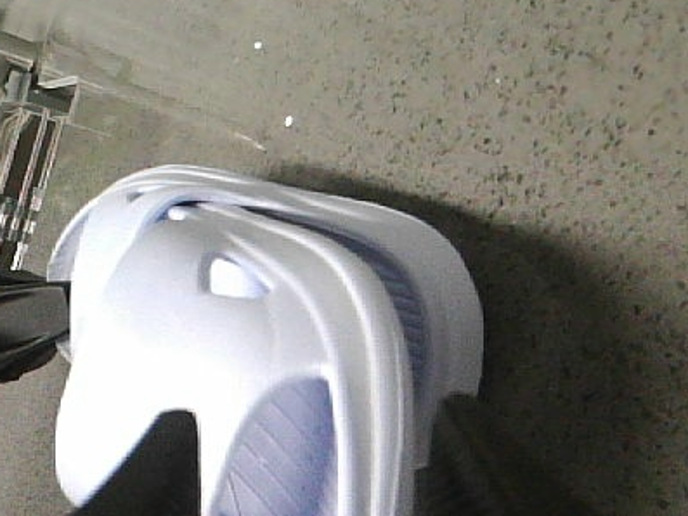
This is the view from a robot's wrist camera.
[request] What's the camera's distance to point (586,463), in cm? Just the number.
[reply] 21.8
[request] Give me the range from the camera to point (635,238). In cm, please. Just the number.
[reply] 22.4
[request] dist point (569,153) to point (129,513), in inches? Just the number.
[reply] 7.7
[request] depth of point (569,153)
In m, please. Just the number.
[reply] 0.252
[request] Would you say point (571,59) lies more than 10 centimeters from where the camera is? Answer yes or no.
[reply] Yes
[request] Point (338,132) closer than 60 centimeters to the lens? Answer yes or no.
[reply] Yes
